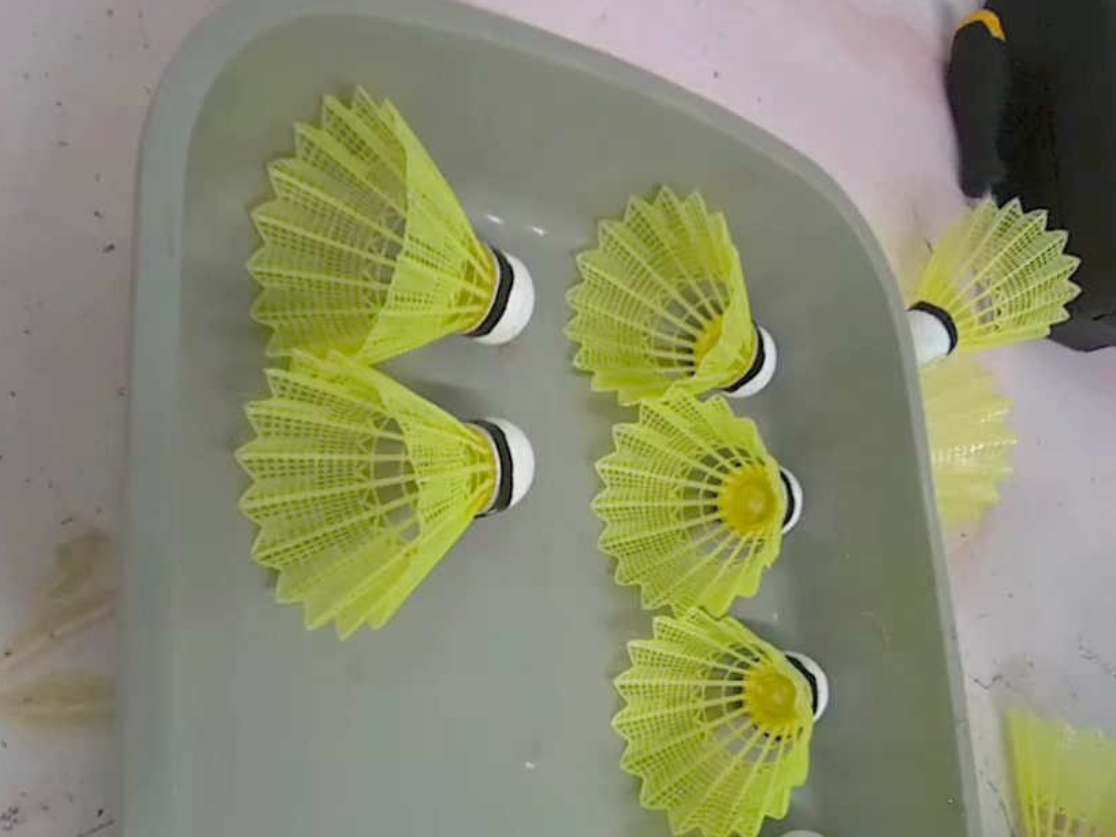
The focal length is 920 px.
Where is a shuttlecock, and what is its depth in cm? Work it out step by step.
Position in the image: (374, 271)
Opposite edges: (271, 337), (452, 191)
Apparent size = √((452 - 271)² + (337 - 191)²) = 233 px
Physical size ≈ 5.9 cm
Depth = focal length × physical size / apparent size = 920 × 5.9 / 233 = 23.3 cm
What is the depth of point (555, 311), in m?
0.30
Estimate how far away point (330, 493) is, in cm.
22.8
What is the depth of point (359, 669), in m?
0.25
